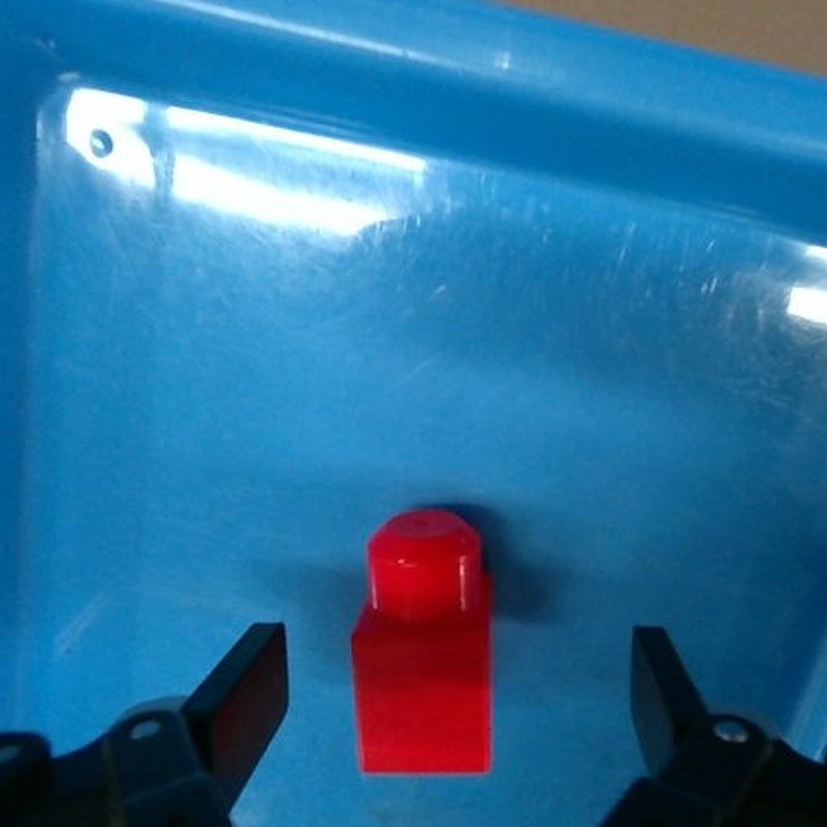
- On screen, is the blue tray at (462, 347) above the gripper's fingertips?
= yes
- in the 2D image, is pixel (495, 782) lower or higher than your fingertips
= lower
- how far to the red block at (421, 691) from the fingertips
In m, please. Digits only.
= 0.020
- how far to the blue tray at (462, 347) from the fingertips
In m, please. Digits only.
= 0.080
